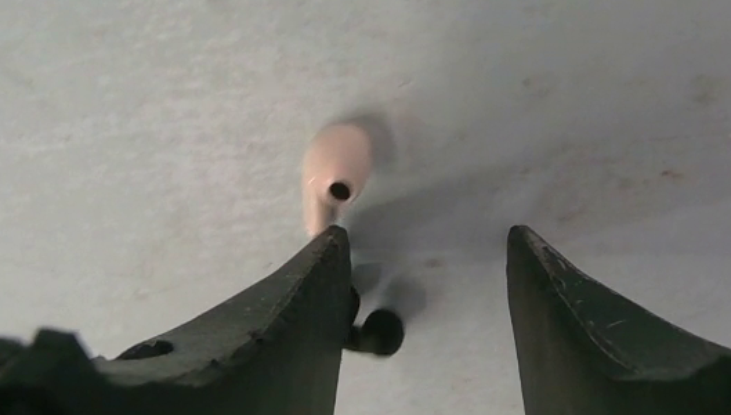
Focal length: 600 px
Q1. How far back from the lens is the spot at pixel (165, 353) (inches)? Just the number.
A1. 3.1

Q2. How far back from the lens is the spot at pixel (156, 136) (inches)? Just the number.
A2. 5.9

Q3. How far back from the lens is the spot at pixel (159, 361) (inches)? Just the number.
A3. 2.9

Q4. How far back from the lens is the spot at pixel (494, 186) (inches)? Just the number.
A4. 5.6

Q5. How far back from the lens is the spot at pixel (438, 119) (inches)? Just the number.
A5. 5.4

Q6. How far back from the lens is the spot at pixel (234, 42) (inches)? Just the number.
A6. 5.3

